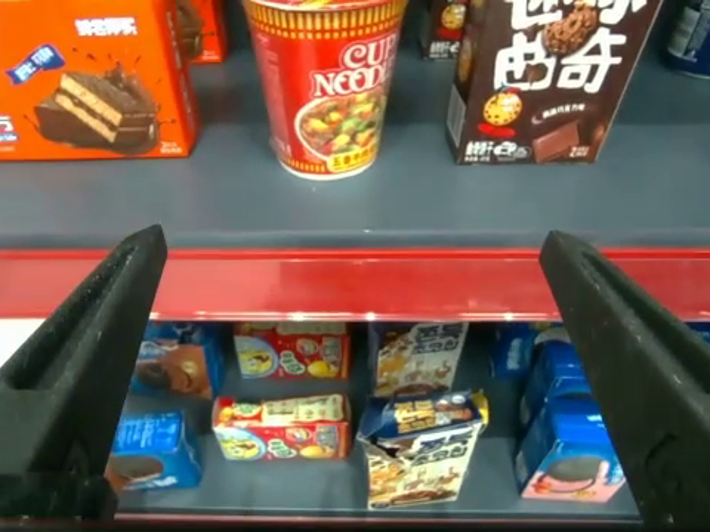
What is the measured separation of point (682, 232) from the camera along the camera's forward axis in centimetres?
27.7

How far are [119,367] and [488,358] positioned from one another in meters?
0.68

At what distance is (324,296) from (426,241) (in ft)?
0.21

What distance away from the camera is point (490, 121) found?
0.30m

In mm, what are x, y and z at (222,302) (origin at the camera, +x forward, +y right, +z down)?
(267, -75, 20)

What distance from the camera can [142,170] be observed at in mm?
311

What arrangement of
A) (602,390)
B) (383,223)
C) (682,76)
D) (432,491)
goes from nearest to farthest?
(602,390) < (383,223) < (682,76) < (432,491)

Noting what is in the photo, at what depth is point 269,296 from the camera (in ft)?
0.88

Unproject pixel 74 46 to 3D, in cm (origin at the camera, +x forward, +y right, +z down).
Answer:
(26.6, -16.2, -12.7)

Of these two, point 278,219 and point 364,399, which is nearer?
point 278,219

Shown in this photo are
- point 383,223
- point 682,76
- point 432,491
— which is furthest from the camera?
point 432,491

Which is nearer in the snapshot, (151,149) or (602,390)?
(602,390)

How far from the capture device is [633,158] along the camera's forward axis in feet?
1.08

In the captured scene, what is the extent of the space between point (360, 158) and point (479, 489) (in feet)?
1.55

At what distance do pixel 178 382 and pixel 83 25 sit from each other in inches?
19.69

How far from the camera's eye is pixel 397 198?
291mm

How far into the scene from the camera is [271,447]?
580 millimetres

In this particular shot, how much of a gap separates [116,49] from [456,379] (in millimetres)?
589

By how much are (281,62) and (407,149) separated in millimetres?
115

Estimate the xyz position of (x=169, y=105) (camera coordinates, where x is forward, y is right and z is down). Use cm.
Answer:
(29.4, -11.6, -10.0)

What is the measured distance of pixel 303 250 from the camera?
0.862 feet

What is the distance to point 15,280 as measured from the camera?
0.867 feet
